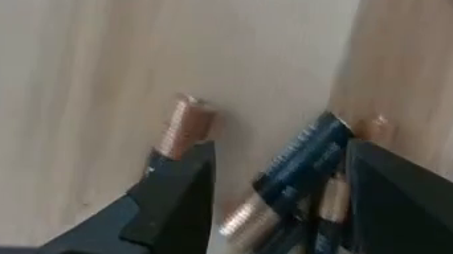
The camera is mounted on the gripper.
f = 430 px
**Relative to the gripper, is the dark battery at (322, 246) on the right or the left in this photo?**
right

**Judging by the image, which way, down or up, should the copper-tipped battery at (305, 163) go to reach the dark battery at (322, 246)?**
down

